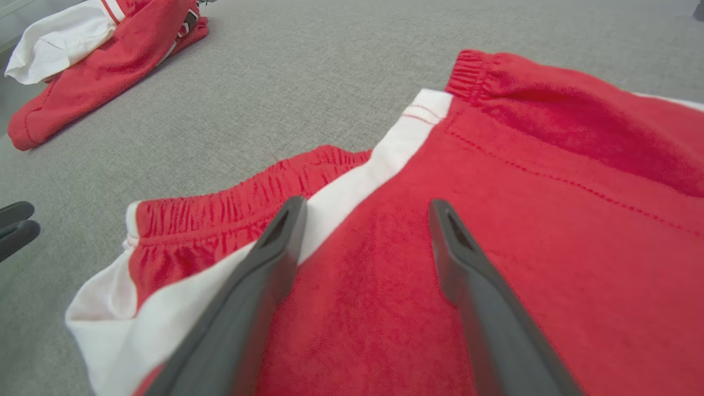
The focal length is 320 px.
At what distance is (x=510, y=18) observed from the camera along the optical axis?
22.8 cm

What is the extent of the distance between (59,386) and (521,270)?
19.2 cm

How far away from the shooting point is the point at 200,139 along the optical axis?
0.688 feet

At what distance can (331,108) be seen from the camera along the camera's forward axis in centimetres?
19.7

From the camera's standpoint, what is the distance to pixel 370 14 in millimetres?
287

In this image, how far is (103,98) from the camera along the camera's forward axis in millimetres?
288

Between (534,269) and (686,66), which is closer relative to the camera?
(534,269)

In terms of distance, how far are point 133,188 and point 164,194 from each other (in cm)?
2.9

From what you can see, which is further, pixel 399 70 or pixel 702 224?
pixel 399 70

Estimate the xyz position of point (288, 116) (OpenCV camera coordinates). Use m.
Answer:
(-0.040, -0.053, 0.203)

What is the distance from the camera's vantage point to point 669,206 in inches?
4.03

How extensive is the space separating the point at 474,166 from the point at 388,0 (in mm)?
259

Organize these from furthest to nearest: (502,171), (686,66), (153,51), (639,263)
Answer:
(153,51)
(686,66)
(502,171)
(639,263)

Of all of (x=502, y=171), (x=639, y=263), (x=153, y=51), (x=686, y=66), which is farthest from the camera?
(x=153, y=51)

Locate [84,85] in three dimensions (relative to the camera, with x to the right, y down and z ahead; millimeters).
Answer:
(-245, -104, 292)

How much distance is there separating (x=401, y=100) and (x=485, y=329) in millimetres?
150

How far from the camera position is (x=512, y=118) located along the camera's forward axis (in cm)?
13.8

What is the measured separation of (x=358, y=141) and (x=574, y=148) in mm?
103

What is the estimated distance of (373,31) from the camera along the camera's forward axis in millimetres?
258

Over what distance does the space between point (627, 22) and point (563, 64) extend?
80 millimetres

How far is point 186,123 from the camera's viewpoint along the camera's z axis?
22.7 cm

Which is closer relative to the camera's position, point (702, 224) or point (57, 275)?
point (702, 224)

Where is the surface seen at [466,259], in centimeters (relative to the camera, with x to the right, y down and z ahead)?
(2.9, 1.6, 7.9)
